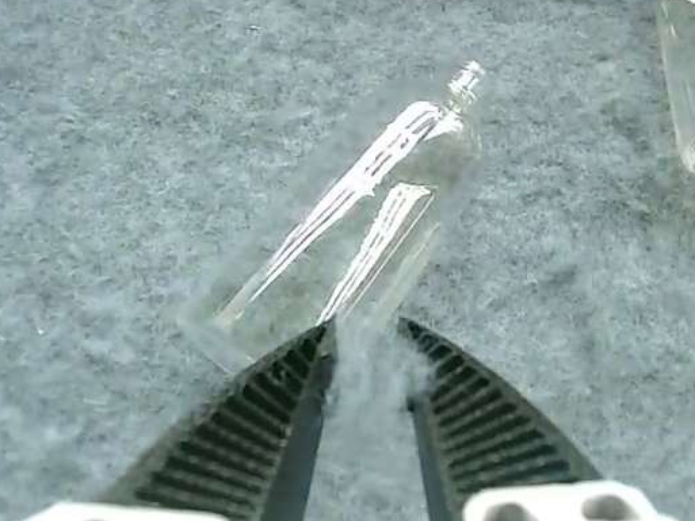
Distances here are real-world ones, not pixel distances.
Q1. distance pixel x=129, y=145 and pixel x=558, y=279
Tell me briefly.
A1. The distance is about 13.8 centimeters.

Q2. For this image, determine the depth of pixel x=562, y=394. Tell me briefly.
A2. Approximately 16.8 centimeters.

Q3. What's the straight distance from pixel x=255, y=512 over to pixel x=48, y=12? Tell me briefly.
A3. Looks like 19.7 centimeters.

